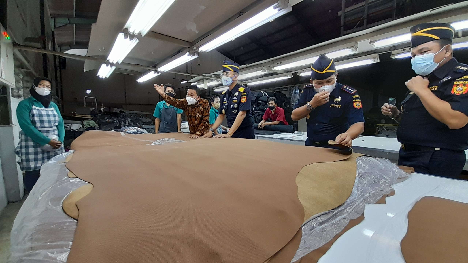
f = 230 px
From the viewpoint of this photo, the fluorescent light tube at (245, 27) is 202.6 cm away.
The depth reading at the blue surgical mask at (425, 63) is 103.0 cm.
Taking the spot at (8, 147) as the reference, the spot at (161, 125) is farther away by 77.7 cm.
